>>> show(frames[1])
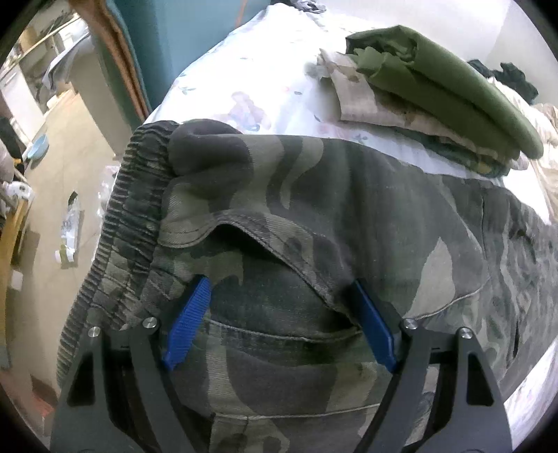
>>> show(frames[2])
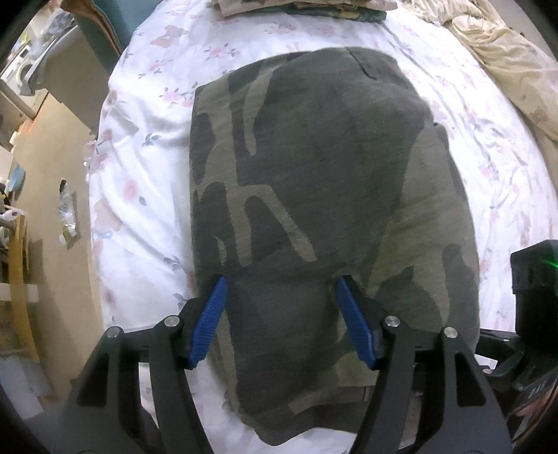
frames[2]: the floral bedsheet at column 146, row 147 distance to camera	6.5 inches.
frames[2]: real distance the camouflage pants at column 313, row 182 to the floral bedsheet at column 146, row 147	6.3 inches.
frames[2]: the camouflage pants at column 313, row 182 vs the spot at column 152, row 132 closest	The camouflage pants at column 313, row 182.
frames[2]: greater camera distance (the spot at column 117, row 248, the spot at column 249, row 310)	The spot at column 117, row 248.
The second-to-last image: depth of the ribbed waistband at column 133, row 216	3.8 inches.
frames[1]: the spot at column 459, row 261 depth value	4.6 inches.
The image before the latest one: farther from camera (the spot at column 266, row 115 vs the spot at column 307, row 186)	The spot at column 266, row 115.
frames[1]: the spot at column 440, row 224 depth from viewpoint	5.0 inches.
